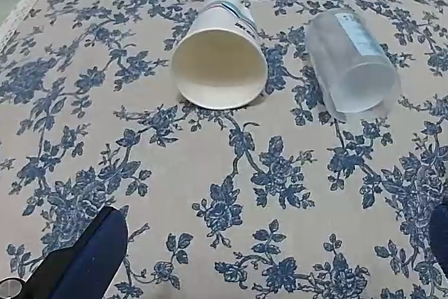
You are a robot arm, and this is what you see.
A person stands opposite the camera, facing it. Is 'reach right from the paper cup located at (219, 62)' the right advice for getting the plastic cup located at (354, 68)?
no
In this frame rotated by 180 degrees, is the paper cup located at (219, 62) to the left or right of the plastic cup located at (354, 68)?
right
